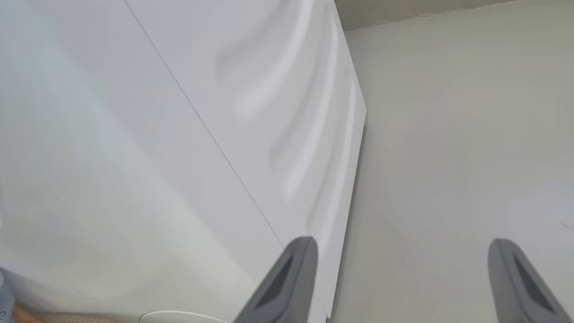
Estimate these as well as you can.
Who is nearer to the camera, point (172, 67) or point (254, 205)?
point (172, 67)
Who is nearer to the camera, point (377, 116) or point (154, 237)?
point (154, 237)
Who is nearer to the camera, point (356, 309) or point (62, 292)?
point (62, 292)
